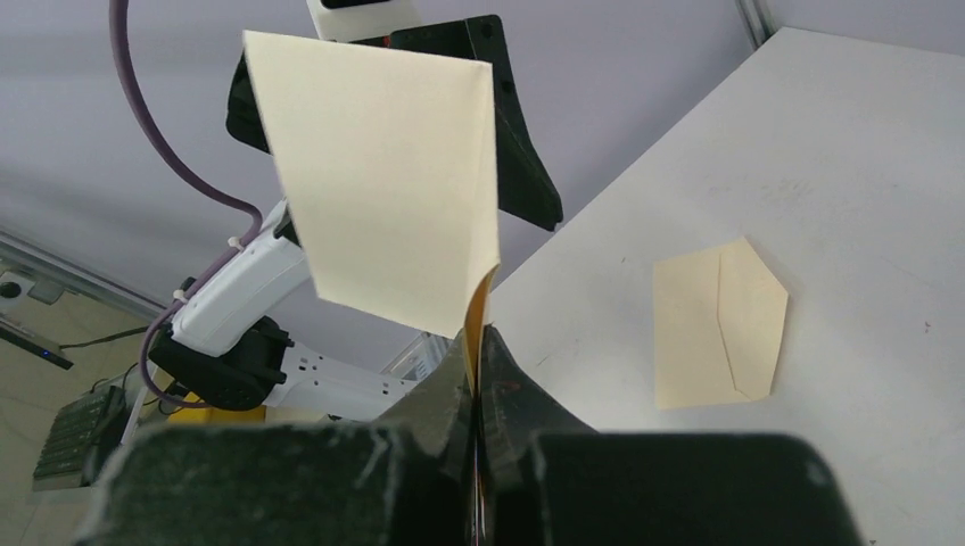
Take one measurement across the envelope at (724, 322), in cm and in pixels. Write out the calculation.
Physical size ≈ 14.9 cm
Edges: (655, 324), (783, 321)
Apparent size = √((783 − 655)² + (324 − 321)²) = 128 px
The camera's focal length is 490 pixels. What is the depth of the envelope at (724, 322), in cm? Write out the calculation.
Depth = focal length × physical size ÷ apparent size = 490 × 14.9 ÷ 128 = 57.0 cm
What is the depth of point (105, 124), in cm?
63.2
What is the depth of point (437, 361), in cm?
91.0
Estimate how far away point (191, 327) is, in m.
0.454
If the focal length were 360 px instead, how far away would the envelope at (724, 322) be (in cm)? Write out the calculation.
Depth = focal length × physical size ÷ apparent size = 360 × 14.9 ÷ 128 = 41.9 cm
